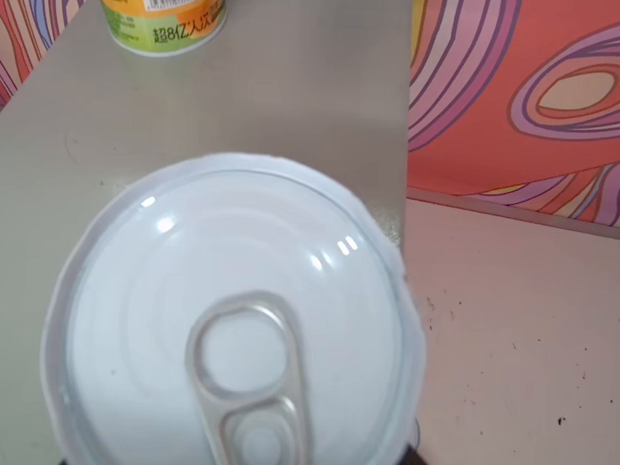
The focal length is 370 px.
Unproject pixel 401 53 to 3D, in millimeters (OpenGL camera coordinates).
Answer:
(48, 93, -217)

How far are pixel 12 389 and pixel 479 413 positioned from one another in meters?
0.489

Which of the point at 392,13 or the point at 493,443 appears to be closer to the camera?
the point at 392,13

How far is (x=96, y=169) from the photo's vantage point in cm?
15.9

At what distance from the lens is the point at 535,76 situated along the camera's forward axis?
0.487m

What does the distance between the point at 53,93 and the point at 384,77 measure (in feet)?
0.593

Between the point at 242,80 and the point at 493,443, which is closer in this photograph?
the point at 242,80

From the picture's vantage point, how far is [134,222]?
88 mm

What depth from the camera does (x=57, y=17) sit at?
0.477 m

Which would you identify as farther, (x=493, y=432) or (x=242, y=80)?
(x=493, y=432)

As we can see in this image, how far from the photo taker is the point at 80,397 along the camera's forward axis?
0.071 meters

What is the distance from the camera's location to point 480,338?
52.5cm

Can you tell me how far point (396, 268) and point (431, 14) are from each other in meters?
0.436

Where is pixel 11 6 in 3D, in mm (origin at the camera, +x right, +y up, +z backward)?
(-447, 320, -469)

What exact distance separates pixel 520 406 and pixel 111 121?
0.520m

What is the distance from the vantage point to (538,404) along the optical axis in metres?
0.497

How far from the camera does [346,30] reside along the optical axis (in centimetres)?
22.2

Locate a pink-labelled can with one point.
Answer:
[233,347]
